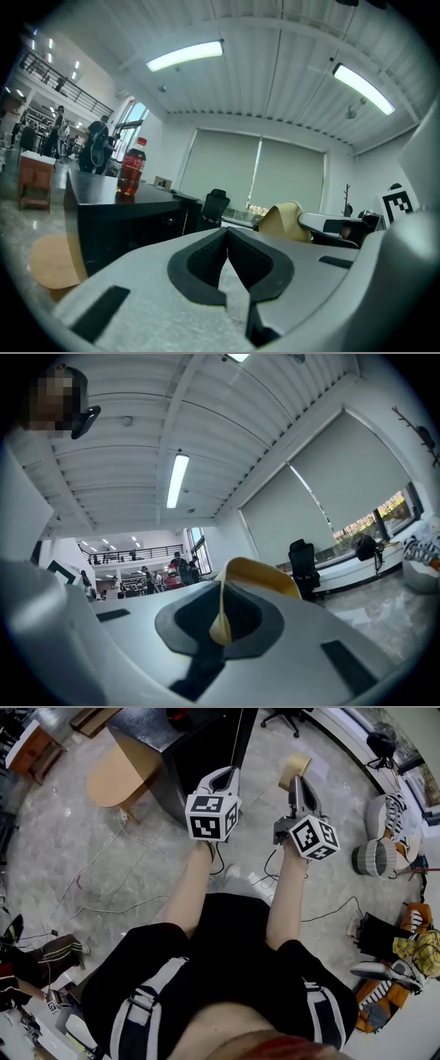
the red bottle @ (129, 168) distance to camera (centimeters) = 21
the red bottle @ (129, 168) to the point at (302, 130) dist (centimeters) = 292
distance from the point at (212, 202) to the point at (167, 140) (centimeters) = 211
